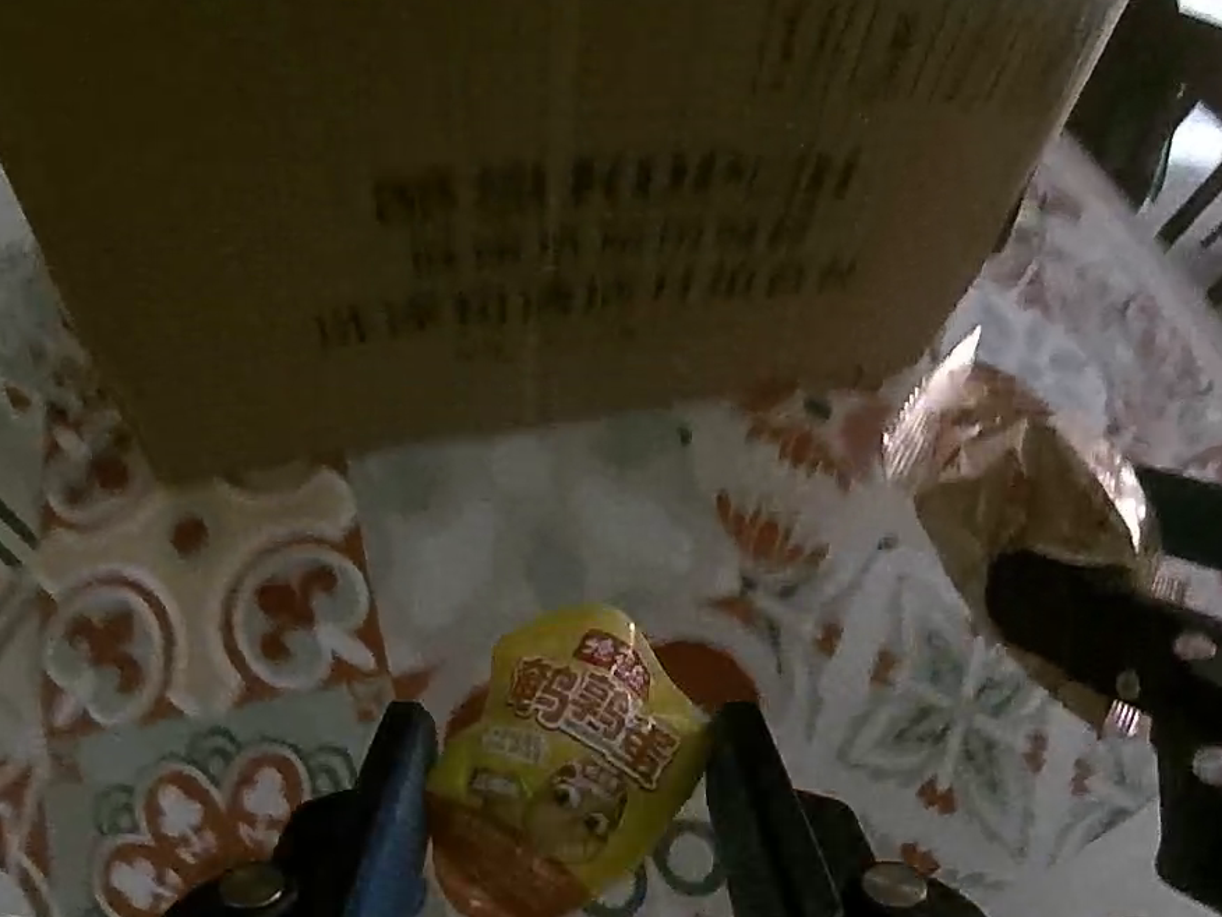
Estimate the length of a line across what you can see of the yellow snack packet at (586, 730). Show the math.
Real size ~ 4.3 cm
Opposite edges: (480, 891), (647, 639)
Size in pixels = sqrt((647 - 480)**2 + (891 - 639)**2) = 302 px
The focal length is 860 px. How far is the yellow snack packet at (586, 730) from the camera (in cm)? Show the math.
Depth = focal length * real size / size in pixels = 860 * 4.3 / 302 = 12.2 cm
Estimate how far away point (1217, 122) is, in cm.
40.5
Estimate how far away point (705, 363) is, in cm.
22.7
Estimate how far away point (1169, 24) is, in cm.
41.2
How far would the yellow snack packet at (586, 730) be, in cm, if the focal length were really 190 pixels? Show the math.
Depth = focal length * real size / size in pixels = 190 * 4.3 / 302 = 2.7 cm
